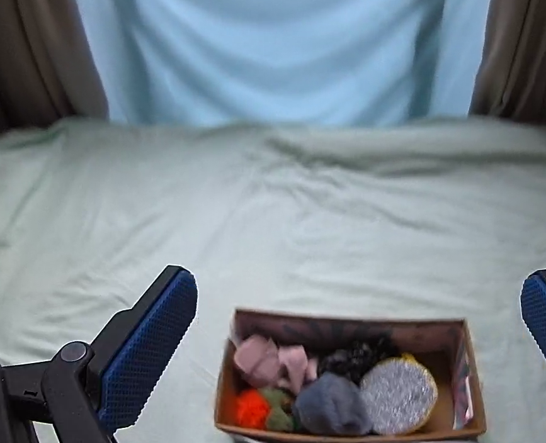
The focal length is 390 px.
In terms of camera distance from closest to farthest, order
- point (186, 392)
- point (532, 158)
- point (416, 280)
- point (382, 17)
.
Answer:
point (186, 392) → point (416, 280) → point (532, 158) → point (382, 17)

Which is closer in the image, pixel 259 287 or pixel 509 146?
pixel 259 287

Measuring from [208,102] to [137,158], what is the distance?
0.363 meters

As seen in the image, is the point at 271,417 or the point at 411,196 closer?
the point at 271,417

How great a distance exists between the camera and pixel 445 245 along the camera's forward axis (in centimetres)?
68.0

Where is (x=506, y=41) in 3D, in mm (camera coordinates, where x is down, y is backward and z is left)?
(-416, -705, -530)

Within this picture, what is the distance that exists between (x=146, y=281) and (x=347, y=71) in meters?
0.794

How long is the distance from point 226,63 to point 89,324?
818 mm

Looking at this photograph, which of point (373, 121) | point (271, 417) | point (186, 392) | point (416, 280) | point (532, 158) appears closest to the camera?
point (271, 417)

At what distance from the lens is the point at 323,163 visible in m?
0.838

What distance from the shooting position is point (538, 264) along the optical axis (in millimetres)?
615

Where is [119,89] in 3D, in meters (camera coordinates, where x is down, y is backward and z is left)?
(-0.421, -1.186, 0.537)

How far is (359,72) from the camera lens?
104.4 centimetres

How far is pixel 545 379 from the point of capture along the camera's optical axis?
0.468m

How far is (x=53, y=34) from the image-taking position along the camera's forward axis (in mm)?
899

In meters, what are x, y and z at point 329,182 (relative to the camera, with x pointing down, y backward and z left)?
(-0.083, -0.808, -0.118)

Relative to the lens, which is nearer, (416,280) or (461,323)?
(461,323)

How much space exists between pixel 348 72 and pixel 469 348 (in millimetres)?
870

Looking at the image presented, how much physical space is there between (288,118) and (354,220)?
549 millimetres

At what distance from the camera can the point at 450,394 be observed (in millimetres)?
466

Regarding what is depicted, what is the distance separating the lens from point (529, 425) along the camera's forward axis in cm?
42.7

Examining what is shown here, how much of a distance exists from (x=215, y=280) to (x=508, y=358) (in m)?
0.509

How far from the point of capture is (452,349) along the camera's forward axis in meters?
0.489
